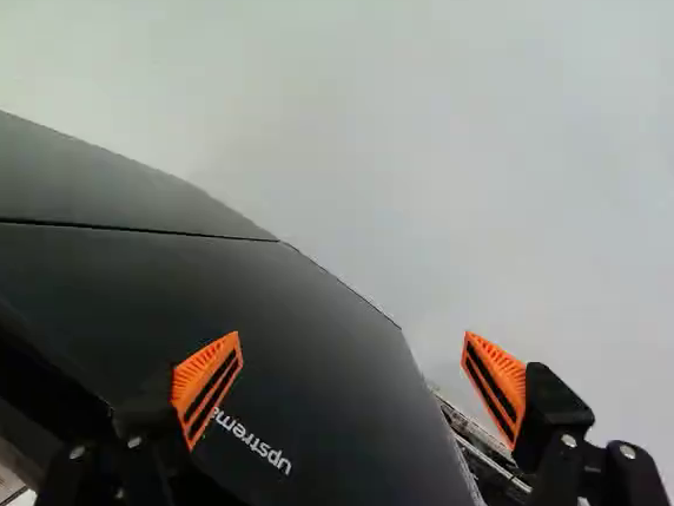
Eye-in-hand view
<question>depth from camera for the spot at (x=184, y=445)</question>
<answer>about 120 mm</answer>
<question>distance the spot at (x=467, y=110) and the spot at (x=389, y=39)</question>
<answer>about 311 mm</answer>
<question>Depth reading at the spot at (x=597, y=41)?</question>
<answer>about 797 mm</answer>
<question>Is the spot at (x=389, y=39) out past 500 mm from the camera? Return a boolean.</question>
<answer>true</answer>
